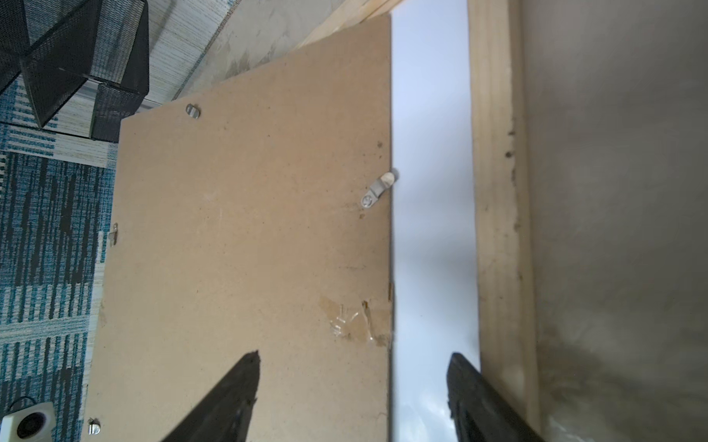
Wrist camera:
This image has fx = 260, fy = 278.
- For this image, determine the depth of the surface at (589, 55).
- 95 mm
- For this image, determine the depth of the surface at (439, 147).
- 127 mm
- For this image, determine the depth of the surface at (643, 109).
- 85 mm
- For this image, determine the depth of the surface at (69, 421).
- 565 mm
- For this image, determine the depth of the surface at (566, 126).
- 98 mm
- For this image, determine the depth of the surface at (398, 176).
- 141 mm
